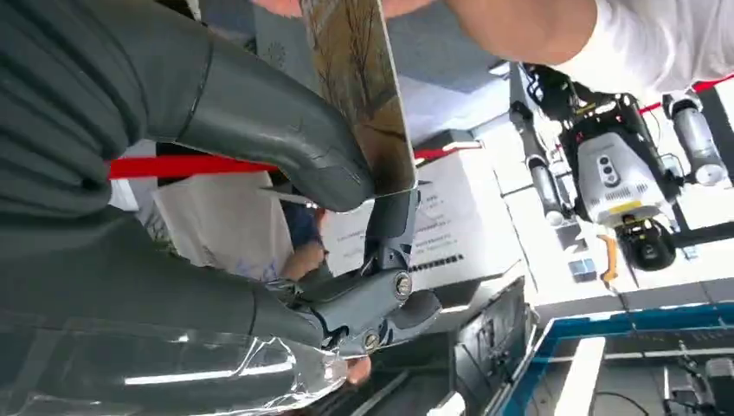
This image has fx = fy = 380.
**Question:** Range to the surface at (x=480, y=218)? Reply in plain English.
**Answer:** Maybe 5.57 m.

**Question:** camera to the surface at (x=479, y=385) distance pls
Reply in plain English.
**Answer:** About 2.90 m.

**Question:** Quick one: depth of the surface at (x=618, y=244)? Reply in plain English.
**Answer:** Approximately 1.70 m.

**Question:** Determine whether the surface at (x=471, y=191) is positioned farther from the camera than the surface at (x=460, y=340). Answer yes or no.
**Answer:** yes

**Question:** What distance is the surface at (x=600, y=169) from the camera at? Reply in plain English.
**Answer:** The camera is 1.59 m from the surface at (x=600, y=169).

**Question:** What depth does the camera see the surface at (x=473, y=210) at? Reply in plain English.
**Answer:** 5.62 m.

